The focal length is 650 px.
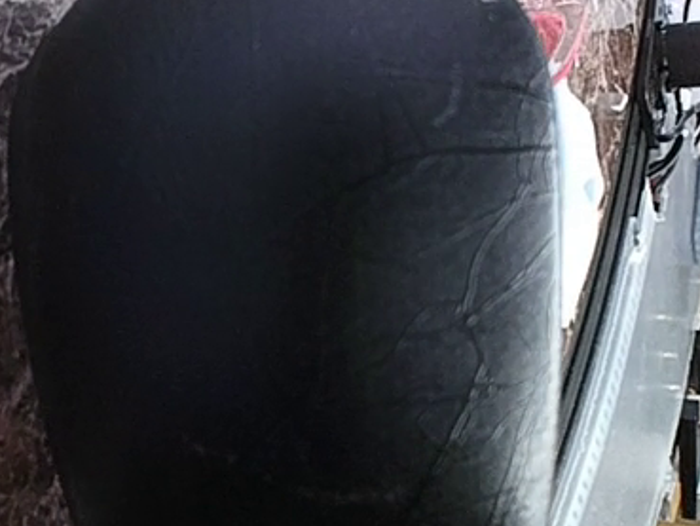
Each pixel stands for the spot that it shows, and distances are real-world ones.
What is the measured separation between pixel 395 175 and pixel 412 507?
3.7 cm

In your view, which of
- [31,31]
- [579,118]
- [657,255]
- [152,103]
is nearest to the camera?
[152,103]

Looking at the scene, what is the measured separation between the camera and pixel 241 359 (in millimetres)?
67

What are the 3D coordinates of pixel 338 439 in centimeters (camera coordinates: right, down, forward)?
(-0.1, 1.9, 6.9)

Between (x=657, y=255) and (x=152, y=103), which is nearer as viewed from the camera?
(x=152, y=103)

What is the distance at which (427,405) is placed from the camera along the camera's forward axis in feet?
0.23

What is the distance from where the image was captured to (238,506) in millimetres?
69

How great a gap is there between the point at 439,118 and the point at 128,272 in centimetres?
3.6

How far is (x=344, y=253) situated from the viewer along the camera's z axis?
0.07 meters

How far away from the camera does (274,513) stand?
6.9cm

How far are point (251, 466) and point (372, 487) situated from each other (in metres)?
0.01

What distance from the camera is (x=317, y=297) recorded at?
67mm

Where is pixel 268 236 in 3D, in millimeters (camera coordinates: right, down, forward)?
(-8, -3, 66)

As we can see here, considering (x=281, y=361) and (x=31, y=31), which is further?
(x=31, y=31)

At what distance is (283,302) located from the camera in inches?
2.62

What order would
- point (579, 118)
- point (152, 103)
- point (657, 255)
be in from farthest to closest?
point (657, 255) → point (579, 118) → point (152, 103)

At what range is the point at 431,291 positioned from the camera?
0.224ft

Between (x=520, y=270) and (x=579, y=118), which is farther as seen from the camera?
(x=579, y=118)

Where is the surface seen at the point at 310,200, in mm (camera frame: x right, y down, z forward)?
(-4, -6, 65)

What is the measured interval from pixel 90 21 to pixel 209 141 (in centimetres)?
2.0

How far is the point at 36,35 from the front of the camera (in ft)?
0.36

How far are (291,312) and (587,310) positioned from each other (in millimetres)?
363

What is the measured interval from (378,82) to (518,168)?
0.059 feet
